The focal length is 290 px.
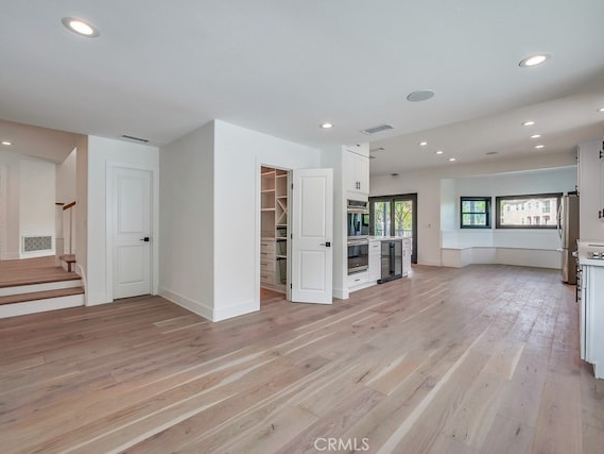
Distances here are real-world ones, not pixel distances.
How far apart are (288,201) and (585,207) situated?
5397 millimetres

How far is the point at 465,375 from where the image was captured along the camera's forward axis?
7.64ft

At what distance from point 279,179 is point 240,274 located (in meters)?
2.20

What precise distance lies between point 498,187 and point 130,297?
9.64 meters

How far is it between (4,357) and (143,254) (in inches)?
92.7

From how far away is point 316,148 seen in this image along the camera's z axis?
16.1 ft

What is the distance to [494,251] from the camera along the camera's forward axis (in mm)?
8540

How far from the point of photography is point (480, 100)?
2964 millimetres

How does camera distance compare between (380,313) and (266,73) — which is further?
(380,313)

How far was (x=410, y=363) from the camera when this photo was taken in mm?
2536

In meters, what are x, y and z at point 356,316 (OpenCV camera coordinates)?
(0.72, 1.18, 3.83)

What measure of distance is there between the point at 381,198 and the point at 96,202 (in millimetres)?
7689

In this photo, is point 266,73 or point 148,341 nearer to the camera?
point 266,73

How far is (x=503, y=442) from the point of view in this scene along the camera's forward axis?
5.31 feet

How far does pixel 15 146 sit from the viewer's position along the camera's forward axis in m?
5.71

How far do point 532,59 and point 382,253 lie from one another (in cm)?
426

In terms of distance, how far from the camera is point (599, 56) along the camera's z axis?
2.22 meters

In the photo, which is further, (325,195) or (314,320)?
(325,195)

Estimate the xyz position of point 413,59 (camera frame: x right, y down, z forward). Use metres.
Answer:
(0.87, -1.30, 2.25)

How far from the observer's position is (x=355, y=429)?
5.66ft

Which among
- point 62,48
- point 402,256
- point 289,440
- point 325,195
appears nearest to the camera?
point 289,440

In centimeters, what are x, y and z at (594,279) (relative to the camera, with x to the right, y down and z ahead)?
(234, 42, 232)

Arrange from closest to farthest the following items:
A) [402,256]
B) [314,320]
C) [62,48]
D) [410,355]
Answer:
[62,48], [410,355], [314,320], [402,256]
